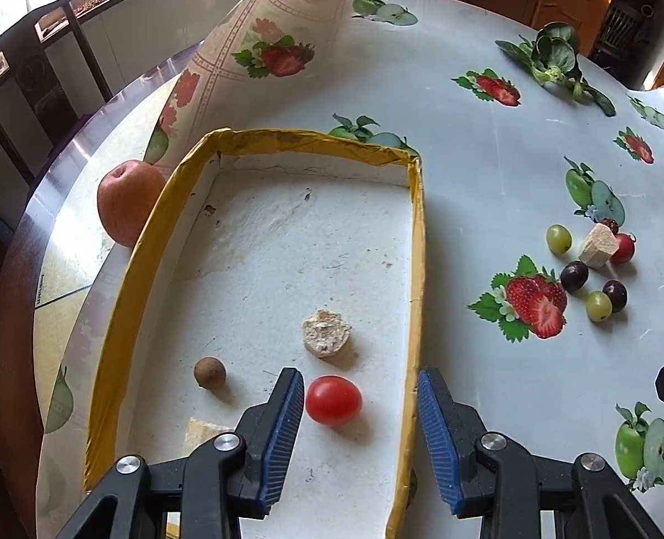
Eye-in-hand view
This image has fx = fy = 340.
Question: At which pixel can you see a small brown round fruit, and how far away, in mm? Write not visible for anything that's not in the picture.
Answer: (209, 371), 197 mm

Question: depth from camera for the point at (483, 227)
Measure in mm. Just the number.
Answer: 275

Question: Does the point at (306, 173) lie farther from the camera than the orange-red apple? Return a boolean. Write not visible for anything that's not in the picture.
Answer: true

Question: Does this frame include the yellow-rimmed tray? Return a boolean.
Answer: true

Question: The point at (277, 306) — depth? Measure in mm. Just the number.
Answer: 242

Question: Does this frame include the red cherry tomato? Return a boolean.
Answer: true

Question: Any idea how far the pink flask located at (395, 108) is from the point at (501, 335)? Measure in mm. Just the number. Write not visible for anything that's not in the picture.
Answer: not visible

